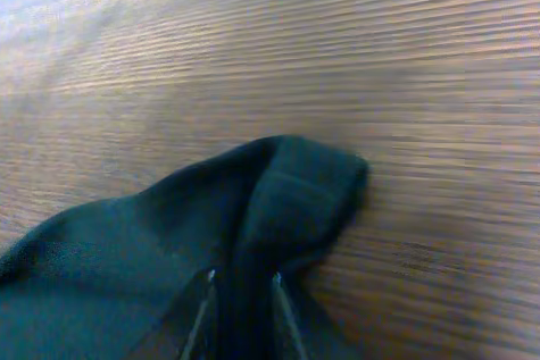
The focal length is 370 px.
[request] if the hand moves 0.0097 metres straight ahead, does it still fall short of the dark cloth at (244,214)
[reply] yes
